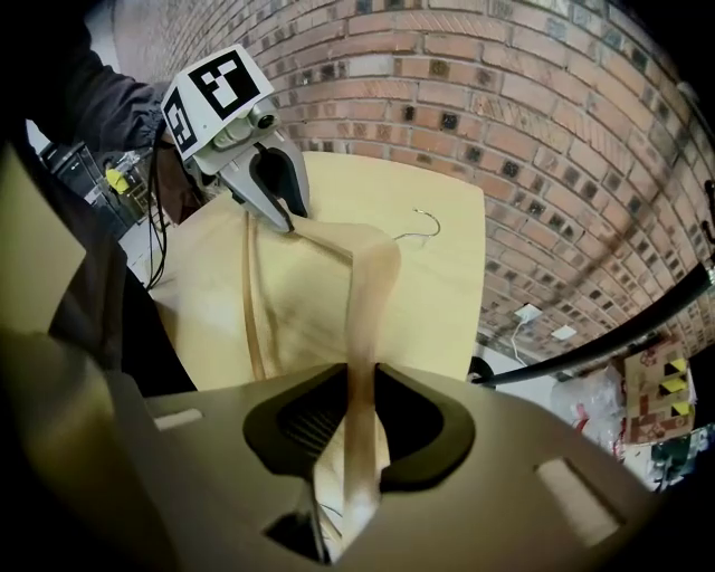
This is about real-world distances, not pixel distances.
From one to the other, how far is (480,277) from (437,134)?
37.9cm

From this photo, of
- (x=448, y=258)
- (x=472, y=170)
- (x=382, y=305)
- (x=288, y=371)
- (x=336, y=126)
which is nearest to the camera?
(x=288, y=371)

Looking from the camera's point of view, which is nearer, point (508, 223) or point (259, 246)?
point (259, 246)

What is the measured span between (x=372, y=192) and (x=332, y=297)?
0.238 metres

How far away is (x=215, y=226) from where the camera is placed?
265mm

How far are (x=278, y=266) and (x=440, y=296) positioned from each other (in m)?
0.197

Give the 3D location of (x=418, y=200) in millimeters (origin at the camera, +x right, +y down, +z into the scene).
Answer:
(107, -155, 293)

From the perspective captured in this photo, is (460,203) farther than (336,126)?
No

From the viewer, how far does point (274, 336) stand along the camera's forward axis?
151 mm

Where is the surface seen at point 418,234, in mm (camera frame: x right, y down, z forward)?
(83, -71, 235)

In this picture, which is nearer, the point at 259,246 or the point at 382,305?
the point at 382,305

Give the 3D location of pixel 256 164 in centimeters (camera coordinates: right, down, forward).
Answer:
(-11.3, -12.7, 14.3)

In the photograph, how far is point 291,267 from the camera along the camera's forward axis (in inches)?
7.88

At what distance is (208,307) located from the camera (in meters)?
0.168

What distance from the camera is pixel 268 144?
0.143m

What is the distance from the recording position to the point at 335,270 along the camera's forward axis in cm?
19.5

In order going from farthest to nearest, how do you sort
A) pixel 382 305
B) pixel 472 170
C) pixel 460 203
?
pixel 472 170 → pixel 460 203 → pixel 382 305

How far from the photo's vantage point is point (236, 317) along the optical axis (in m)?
0.162

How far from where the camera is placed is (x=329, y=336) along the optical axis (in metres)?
0.152

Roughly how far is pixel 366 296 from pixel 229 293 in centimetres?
17.0

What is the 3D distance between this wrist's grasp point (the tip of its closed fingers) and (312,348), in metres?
0.055

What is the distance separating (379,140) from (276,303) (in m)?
0.501

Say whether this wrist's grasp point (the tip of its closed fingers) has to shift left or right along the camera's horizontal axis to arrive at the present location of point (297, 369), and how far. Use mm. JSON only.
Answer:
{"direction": "left", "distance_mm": 49}

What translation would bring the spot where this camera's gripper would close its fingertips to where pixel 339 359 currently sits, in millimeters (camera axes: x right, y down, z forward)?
(-13, 15, 36)

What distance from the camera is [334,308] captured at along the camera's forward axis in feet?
0.552

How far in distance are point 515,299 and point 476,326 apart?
0.604 m

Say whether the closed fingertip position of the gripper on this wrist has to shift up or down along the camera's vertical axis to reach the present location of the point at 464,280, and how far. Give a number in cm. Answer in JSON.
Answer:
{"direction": "up", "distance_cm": 5.5}
